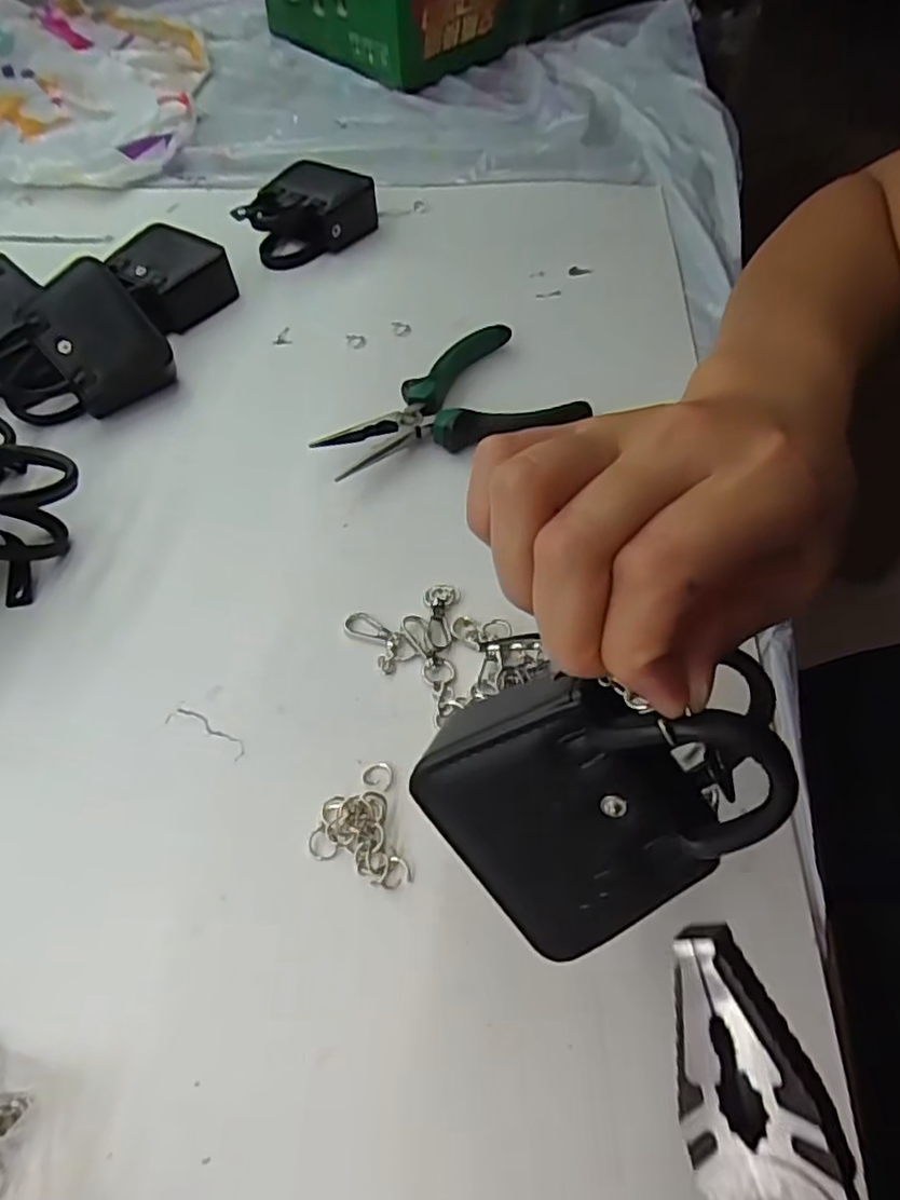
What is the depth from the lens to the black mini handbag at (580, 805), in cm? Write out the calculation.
Opposite edges: (465, 866), (765, 671)
Actual size parallel to the image plane ~ 10.3 cm
Size in pixels = sqrt((765 - 465)**2 + (866 - 671)**2) = 358 px
Focal length ~ 690 px
Distance = focal length * actual size / size in pixels = 690 * 10.3 / 358 = 19.9 cm
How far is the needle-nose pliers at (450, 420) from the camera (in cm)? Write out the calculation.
Opposite edges: (338, 476), (591, 407)
Actual size parallel to the image plane ~ 15.7 cm
Size in pixels = sqrt((591 - 338)**2 + (476 - 407)**2) = 262 px
Distance = focal length * actual size / size in pixels = 690 * 15.7 / 262 = 41.3 cm
